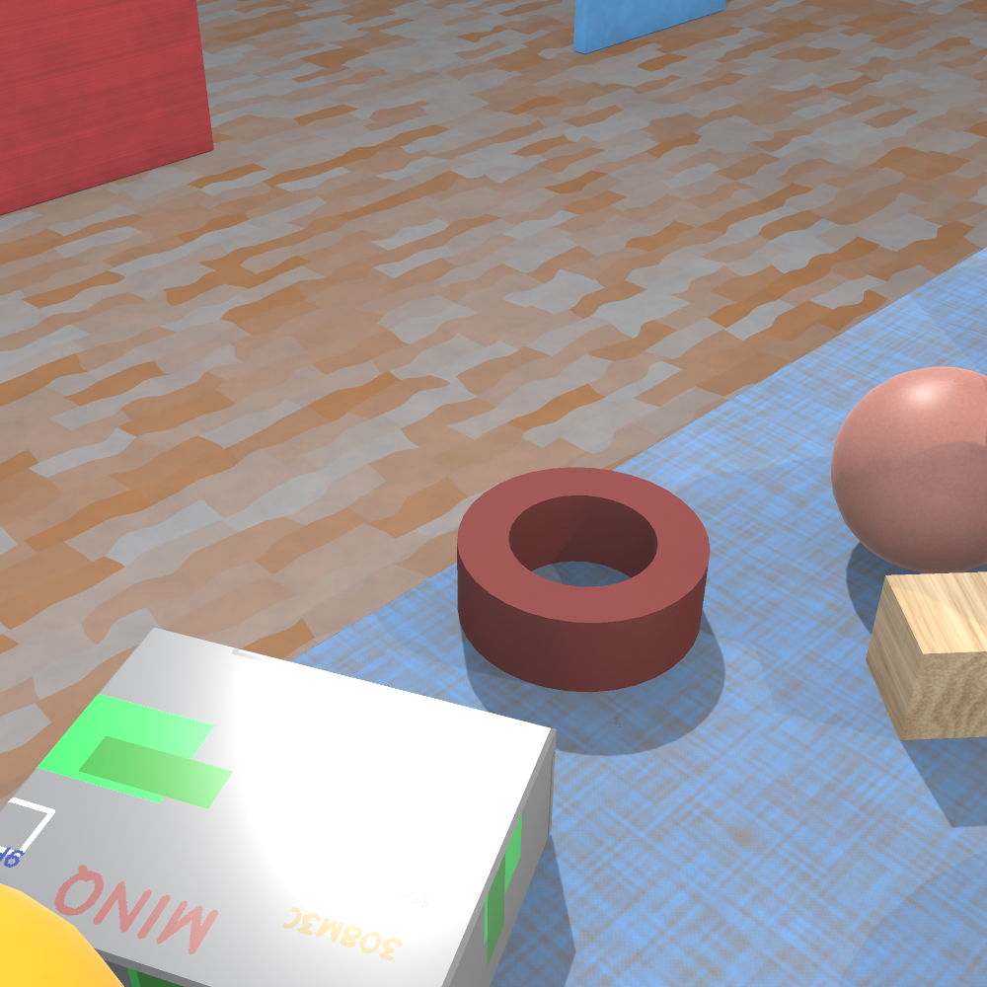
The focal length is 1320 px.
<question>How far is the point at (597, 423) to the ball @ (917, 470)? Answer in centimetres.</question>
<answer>158 cm</answer>
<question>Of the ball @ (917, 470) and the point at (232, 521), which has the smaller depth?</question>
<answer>The ball @ (917, 470)</answer>
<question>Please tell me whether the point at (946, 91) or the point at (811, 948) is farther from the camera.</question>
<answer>The point at (946, 91)</answer>
